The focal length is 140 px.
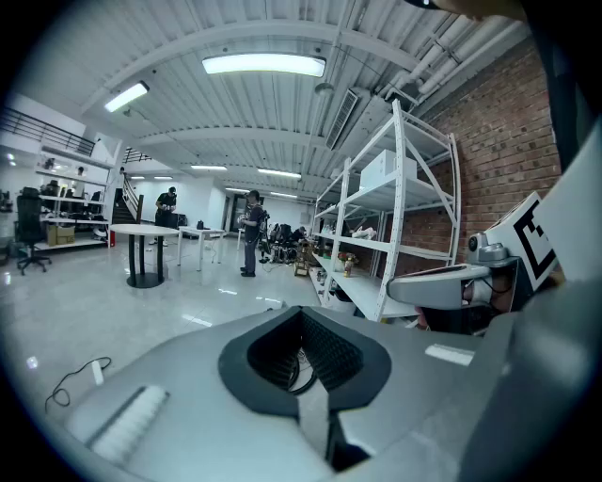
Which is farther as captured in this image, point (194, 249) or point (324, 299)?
point (194, 249)

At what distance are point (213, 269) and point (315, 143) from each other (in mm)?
3169

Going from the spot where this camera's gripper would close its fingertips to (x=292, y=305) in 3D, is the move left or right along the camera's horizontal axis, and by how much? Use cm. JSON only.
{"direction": "left", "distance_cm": 12.3}

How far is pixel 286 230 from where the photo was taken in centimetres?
591.5

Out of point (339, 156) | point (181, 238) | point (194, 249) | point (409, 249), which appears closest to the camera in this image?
point (409, 249)

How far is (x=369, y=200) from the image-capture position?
126.0 centimetres

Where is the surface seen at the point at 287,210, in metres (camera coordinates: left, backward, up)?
(0.550, -5.883, 1.169)

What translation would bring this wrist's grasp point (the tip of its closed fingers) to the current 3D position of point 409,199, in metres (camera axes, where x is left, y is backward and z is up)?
(-0.905, -0.890, 0.381)

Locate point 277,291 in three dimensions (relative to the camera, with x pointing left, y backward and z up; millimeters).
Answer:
(363, -2203, -859)

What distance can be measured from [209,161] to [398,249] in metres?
5.39

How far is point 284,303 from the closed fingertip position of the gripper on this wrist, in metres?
1.12

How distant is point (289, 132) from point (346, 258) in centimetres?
252.1

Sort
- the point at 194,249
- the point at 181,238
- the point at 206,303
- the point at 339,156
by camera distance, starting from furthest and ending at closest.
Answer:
the point at 194,249 → the point at 339,156 → the point at 181,238 → the point at 206,303

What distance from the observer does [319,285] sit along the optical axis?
7.380 ft

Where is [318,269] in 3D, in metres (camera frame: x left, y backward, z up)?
(-0.373, -2.910, -0.657)

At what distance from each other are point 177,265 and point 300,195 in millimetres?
4751

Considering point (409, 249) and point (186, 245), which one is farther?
point (186, 245)

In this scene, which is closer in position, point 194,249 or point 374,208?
point 374,208

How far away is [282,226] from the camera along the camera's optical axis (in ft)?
19.42

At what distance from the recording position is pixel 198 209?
465.0cm

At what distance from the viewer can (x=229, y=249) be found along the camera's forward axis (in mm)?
4479

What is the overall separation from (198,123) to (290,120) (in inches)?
74.77

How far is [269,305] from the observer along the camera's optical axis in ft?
5.66

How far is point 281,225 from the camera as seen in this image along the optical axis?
19.462ft

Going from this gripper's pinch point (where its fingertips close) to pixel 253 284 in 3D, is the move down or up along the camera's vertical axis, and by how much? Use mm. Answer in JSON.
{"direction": "down", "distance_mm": 731}

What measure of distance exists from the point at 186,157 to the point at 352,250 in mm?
5403

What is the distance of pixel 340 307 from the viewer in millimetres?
1232
